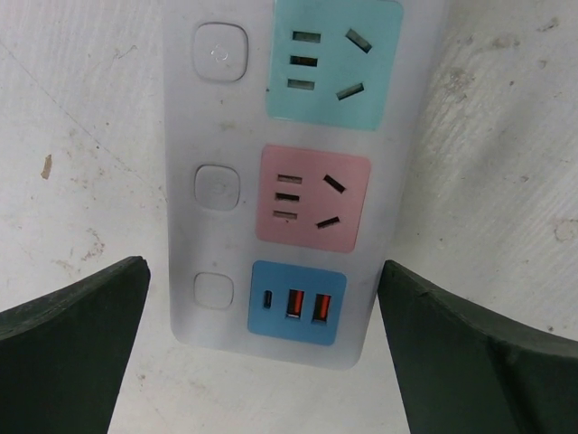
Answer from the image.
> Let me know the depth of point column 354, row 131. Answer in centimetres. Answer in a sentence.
I'd say 12 centimeters.
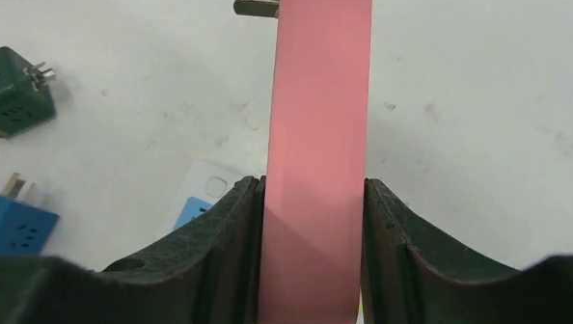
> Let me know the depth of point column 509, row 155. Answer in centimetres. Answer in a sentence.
I'd say 35 centimeters.
